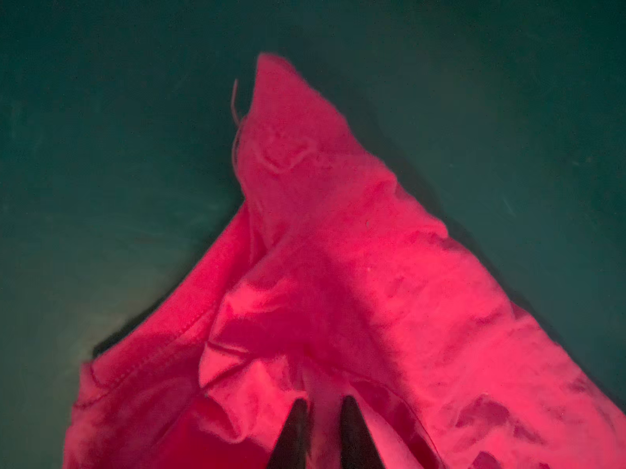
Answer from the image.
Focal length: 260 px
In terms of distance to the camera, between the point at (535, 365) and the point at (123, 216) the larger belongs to the point at (535, 365).
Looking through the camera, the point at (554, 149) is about 151 mm away.
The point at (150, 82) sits 113 mm from the camera.
